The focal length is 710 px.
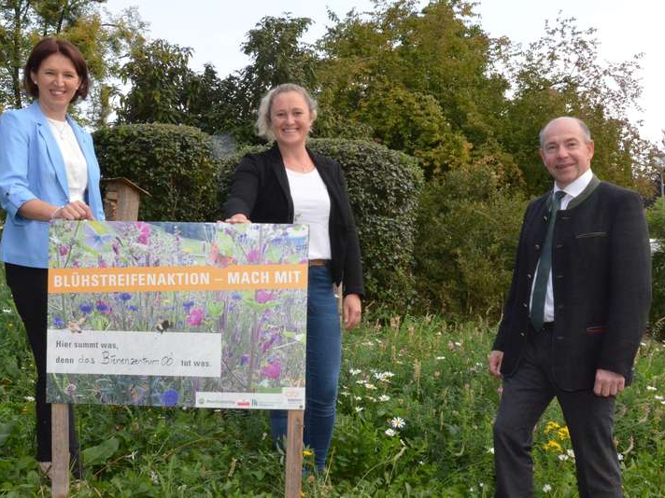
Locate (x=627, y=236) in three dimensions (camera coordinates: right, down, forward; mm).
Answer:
(1171, -50, 2836)

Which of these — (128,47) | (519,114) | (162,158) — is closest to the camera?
(162,158)

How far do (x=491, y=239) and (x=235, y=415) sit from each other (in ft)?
20.9

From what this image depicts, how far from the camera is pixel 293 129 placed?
11.5 feet

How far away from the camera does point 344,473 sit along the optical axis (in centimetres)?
389

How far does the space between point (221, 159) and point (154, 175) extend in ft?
4.87

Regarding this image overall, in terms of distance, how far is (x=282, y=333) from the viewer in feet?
10.1

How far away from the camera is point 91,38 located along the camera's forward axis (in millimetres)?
24020

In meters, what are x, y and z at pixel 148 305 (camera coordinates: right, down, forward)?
(-0.79, 0.24, 3.06)

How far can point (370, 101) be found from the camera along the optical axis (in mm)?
18878

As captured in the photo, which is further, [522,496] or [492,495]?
[492,495]

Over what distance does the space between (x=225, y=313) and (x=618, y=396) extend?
9.98 ft

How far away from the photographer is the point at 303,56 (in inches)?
610

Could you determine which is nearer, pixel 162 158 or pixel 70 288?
pixel 70 288

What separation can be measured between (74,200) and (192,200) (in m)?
6.07

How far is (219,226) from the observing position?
9.93 ft

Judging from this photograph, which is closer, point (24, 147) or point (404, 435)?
point (24, 147)

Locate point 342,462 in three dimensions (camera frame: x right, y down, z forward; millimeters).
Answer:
(53, 1152, 3848)

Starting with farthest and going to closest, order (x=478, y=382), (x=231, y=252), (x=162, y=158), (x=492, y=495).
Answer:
(x=162, y=158) → (x=478, y=382) → (x=492, y=495) → (x=231, y=252)

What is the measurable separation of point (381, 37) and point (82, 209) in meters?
20.3

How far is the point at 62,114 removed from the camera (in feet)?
11.2

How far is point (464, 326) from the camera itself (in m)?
8.65

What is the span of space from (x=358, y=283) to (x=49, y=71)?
1778 mm
